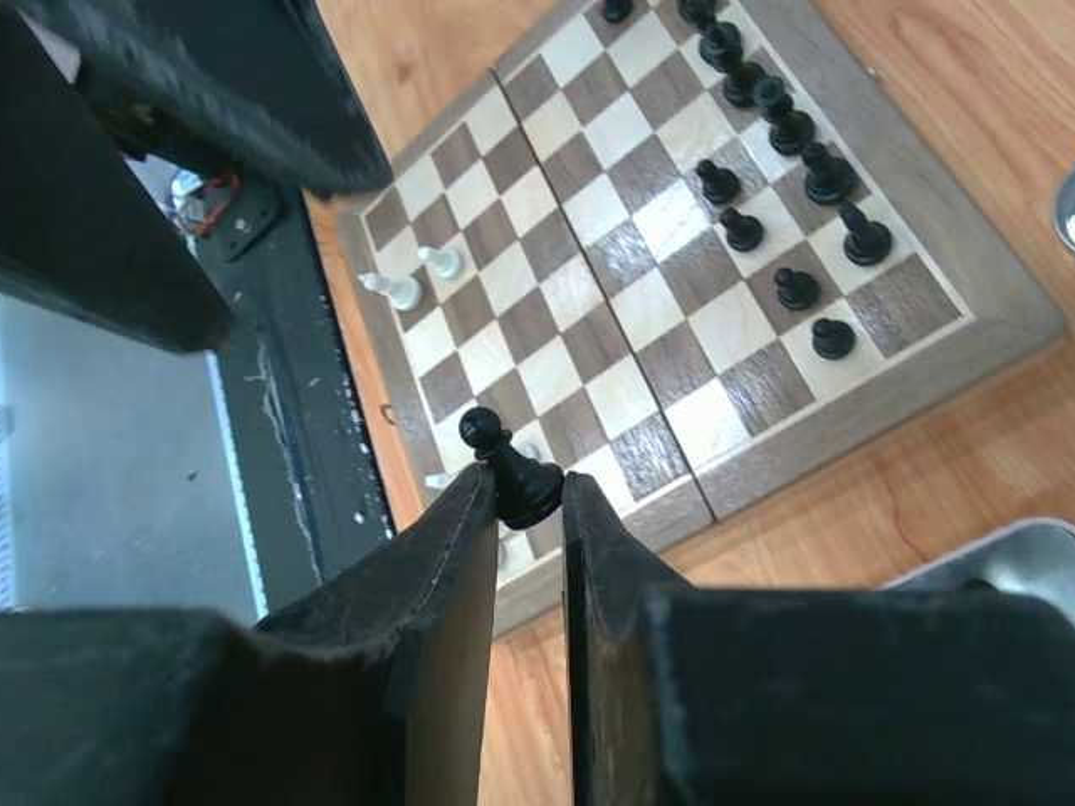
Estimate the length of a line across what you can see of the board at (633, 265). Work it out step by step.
True size: about 28.5 cm
Endpoints: (390, 395), (903, 122)
Size in pixels = sqrt((903 - 390)^2 + (395 - 122)^2) = 581 px
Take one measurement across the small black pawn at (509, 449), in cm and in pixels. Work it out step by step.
True size: about 2.3 cm
Endpoints: (491, 411), (541, 519)
Size in pixels = sqrt((541 - 491)^2 + (519 - 411)^2) = 119 px
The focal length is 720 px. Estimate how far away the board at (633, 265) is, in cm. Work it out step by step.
Distance = focal length * true size / size in pixels = 720 * 28.5 / 581 = 35.3 cm
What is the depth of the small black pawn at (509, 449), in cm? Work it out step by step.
Distance = focal length * true size / size in pixels = 720 * 2.3 / 119 = 13.9 cm
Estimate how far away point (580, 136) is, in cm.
36.8
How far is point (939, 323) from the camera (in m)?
0.263
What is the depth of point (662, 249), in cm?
33.1
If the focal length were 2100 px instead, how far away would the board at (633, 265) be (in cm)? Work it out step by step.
Distance = focal length * true size / size in pixels = 2100 * 28.5 / 581 = 103.0 cm
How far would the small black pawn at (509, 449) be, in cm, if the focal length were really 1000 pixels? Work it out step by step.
Distance = focal length * true size / size in pixels = 1000 * 2.3 / 119 = 19.3 cm
